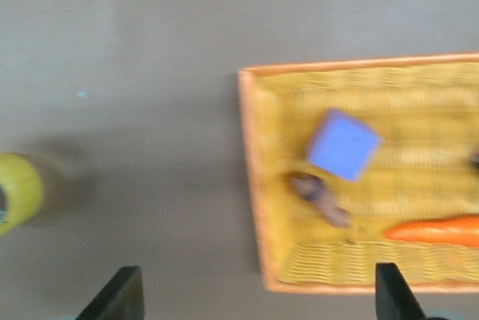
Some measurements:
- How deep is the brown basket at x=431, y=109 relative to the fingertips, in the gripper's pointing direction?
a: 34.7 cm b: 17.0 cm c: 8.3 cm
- a
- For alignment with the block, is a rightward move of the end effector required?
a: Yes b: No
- a
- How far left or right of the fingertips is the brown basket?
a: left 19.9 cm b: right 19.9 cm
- b
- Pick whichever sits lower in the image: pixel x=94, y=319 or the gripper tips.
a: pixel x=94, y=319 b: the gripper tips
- a
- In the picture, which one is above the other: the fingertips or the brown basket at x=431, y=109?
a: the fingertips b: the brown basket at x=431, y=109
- b
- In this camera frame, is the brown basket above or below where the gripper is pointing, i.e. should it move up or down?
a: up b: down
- a
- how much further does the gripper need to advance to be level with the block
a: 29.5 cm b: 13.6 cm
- a
